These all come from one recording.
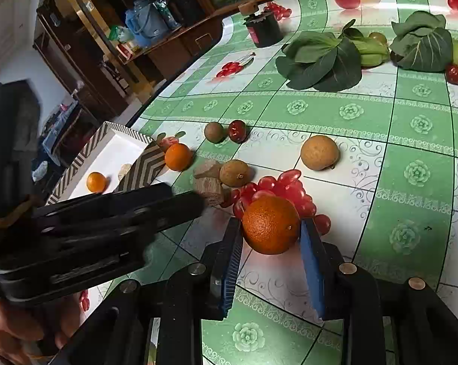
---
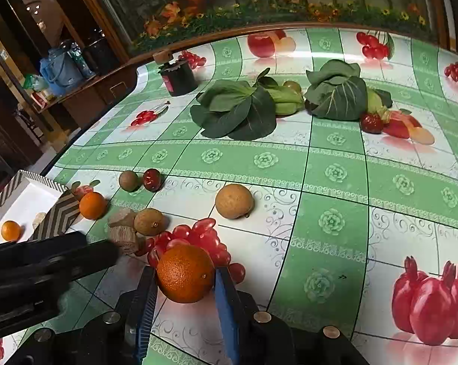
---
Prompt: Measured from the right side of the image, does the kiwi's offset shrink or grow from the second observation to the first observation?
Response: shrink

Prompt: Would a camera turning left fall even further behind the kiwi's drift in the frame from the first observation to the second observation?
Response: no

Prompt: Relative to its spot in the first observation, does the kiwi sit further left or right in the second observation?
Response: left

